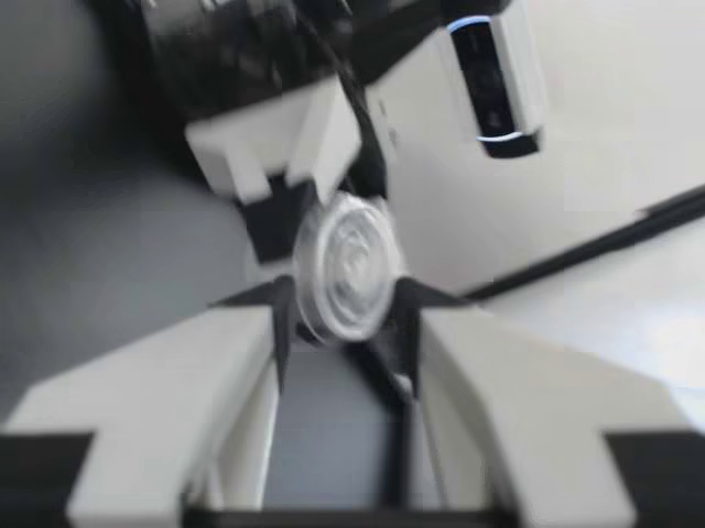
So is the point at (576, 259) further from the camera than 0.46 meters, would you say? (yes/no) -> Yes
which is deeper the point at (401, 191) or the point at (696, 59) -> The point at (401, 191)
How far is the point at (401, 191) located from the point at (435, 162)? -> Roughly 0.050 meters
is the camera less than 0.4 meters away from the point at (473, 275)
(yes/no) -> No
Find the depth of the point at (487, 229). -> Roughly 0.771 meters
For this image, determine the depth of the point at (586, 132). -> Roughly 0.719 meters
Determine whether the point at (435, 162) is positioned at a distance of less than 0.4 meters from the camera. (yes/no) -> No
